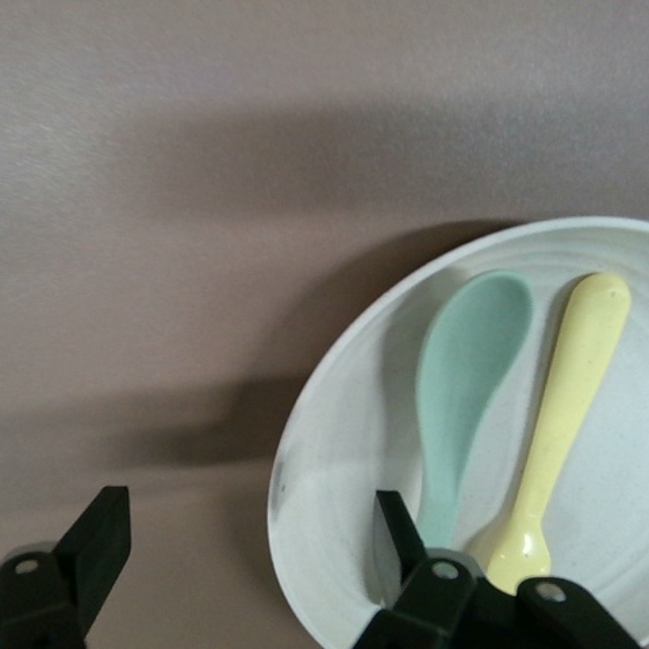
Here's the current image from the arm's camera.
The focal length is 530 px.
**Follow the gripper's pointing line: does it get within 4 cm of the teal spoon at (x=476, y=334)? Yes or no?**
no

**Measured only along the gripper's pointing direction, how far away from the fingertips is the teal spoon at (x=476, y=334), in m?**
0.017 m

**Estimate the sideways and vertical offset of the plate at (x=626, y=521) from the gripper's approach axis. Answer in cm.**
16.1 cm right / 2.8 cm down

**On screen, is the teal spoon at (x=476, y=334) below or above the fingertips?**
above

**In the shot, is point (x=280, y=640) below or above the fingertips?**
below

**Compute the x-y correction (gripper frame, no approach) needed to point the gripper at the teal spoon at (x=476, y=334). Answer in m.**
0.075 m right / 0.060 m up

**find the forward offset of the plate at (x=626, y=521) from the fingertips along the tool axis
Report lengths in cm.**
6.3 cm

